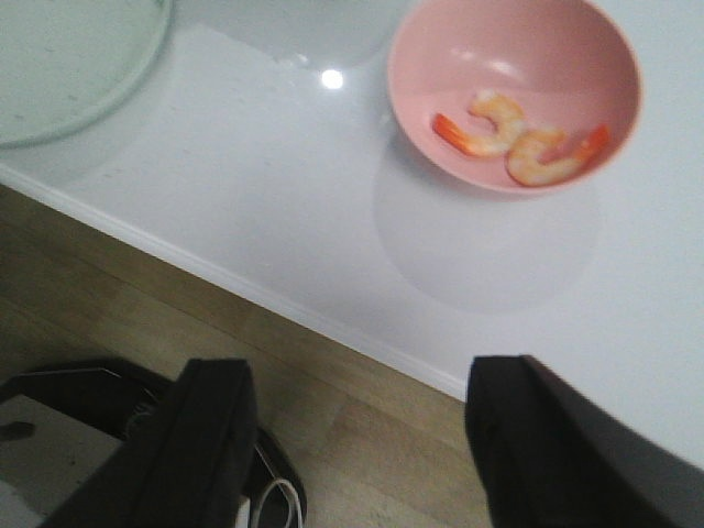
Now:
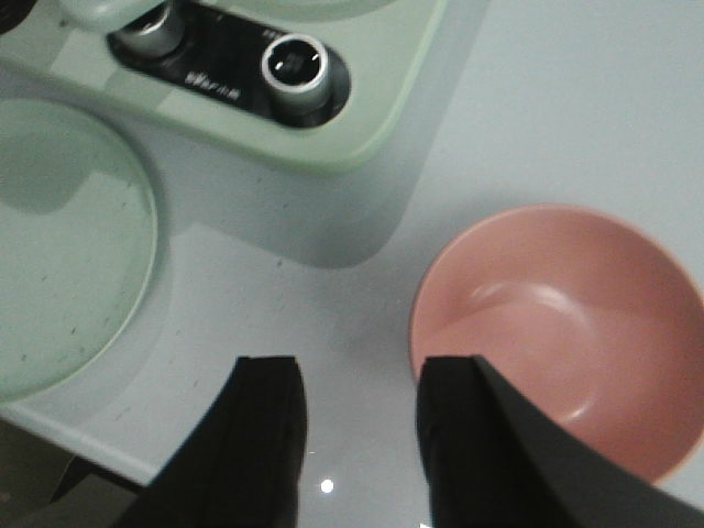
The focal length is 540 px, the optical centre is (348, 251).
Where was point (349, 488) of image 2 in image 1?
[325, 246]
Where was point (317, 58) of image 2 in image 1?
out of view
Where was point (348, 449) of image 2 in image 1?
[326, 214]
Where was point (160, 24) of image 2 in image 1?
out of view
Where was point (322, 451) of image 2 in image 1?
[302, 214]
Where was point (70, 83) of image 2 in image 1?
out of view
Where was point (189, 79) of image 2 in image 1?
out of view
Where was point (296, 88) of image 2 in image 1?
out of view
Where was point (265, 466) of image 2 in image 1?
on the gripper
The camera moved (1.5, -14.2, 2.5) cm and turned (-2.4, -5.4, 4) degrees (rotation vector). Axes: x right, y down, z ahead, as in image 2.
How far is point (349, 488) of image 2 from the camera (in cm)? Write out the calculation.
Match in image 1: (325, 246)
Lens distortion: small
With the camera's turn undone = (325, 246) rotated by (2.4, 5.4, -4) degrees = (375, 223)
Parallax in y = 223 - 488 = -265 px
Pixels from centre = 223 - 251 = -28 px
Depth = (focal length * move down - pixels from centre * move ahead) / parallax = (540 * (-14.2) - (-28) * 2.5) / (-265) = (-7668 - (-70)) / (-265) = -7598 / (-265) = 28.7 cm
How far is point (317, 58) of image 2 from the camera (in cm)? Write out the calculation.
Match in image 1: out of view, so can't triangulate
Estimated depth ~ 26.0 cm
